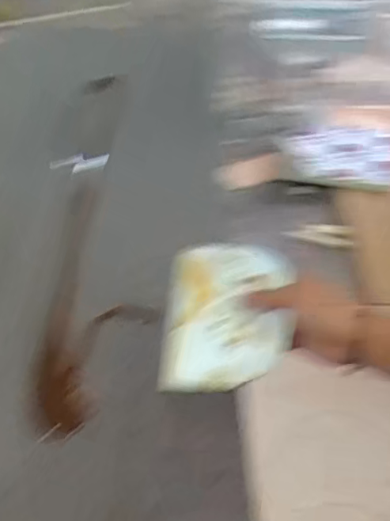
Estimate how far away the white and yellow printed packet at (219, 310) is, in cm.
55.5
